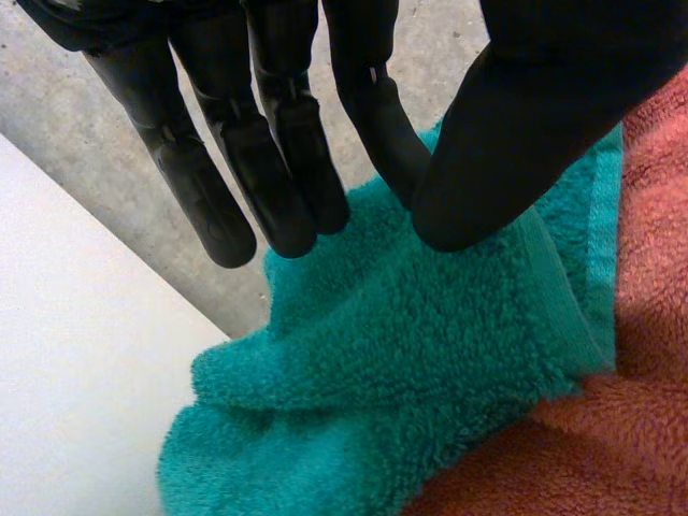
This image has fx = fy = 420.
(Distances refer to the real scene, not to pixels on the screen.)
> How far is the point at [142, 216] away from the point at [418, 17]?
The segment joining the point at [142, 216] and the point at [418, 17] has a length of 36.6 centimetres.
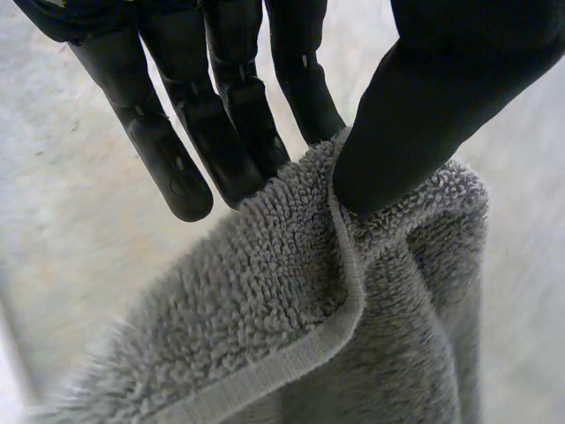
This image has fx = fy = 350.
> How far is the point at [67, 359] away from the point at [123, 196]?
The segment joining the point at [67, 359] and the point at [123, 196] has a length of 26.4 centimetres.
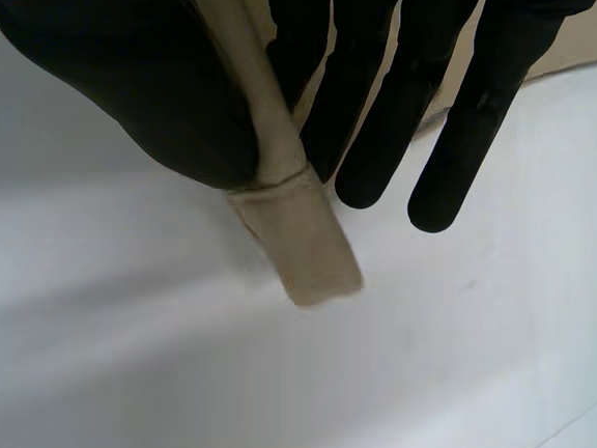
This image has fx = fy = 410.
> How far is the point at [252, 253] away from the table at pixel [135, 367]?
The segment joining the point at [252, 253] and the table at pixel [135, 367] has a length of 6.5 centimetres.
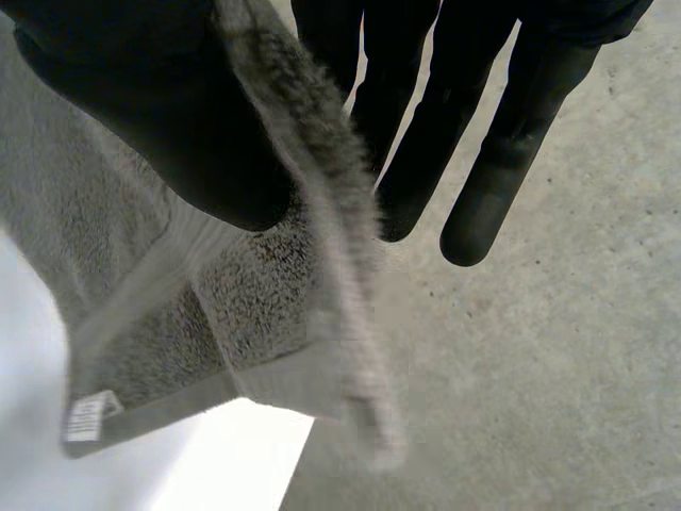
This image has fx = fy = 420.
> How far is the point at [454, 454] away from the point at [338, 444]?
The segment joining the point at [454, 454] and the point at [338, 444] has a length of 23.8 centimetres.
